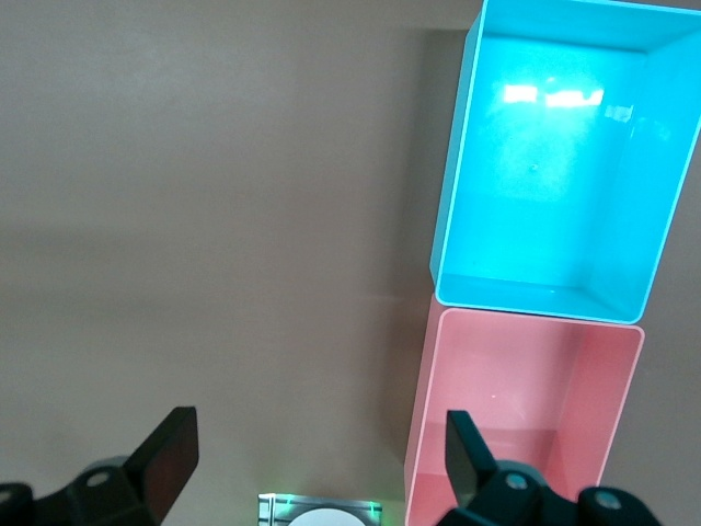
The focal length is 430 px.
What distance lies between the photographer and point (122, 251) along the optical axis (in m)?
0.57

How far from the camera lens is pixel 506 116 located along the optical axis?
0.52 metres

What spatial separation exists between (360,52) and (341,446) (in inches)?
21.73

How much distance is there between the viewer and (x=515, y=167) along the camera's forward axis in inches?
21.19

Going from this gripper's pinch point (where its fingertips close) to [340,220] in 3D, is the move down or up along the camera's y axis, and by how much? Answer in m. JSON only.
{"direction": "up", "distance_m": 0.117}

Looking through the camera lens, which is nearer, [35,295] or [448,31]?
[448,31]

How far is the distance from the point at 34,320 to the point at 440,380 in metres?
0.59

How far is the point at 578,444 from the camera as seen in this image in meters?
0.58

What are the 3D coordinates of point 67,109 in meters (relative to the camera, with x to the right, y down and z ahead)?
(-0.356, -0.194, 0.522)

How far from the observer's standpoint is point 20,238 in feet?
1.85

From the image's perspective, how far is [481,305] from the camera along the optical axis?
483mm

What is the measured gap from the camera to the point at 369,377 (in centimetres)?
61.6

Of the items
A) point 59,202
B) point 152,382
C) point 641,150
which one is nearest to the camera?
point 641,150

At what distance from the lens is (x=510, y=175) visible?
0.54 m

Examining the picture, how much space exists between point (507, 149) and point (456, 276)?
0.572ft

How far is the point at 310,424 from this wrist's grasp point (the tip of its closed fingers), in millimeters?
509

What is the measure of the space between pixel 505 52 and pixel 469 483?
521mm

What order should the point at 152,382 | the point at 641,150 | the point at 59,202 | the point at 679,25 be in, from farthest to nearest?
the point at 152,382 > the point at 59,202 > the point at 641,150 > the point at 679,25

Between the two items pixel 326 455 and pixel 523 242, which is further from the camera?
pixel 326 455

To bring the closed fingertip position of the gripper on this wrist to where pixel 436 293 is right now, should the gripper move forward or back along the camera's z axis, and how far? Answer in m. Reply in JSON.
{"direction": "forward", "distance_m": 0.311}

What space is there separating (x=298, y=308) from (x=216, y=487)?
0.34 meters

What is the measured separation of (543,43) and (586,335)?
386mm

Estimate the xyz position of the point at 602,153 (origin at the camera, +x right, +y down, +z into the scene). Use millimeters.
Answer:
(316, -140, 533)

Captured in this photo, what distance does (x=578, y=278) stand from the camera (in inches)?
22.57

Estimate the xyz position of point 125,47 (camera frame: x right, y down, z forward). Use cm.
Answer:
(-27.3, -26.1, 50.4)

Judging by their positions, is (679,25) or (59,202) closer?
(679,25)

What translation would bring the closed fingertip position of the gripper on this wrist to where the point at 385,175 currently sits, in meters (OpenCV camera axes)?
(0.051, -0.173, 0.377)
